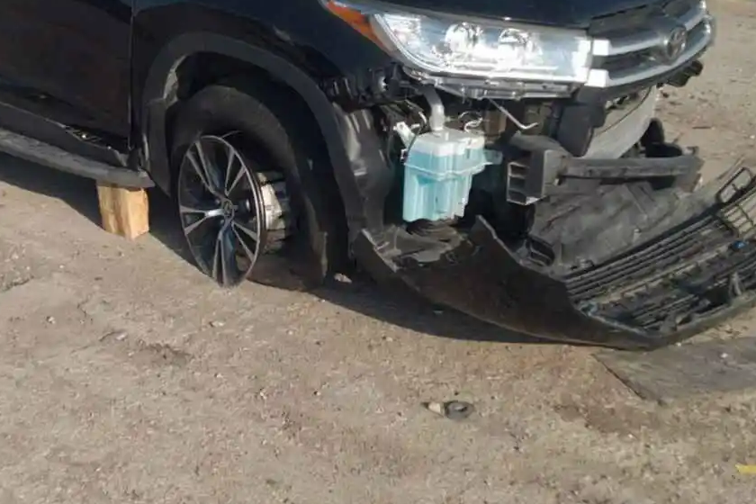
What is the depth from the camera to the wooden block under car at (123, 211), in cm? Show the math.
Opposite edges: (122, 187), (122, 237)
Actual size across the line of sight ≈ 21.4 cm
Size in the image = 237 - 187 = 50 px
Focal length ≈ 1290 px
Depth = focal length × actual size / size in the image = 1290 × 21.4 / 50 = 552.1 cm
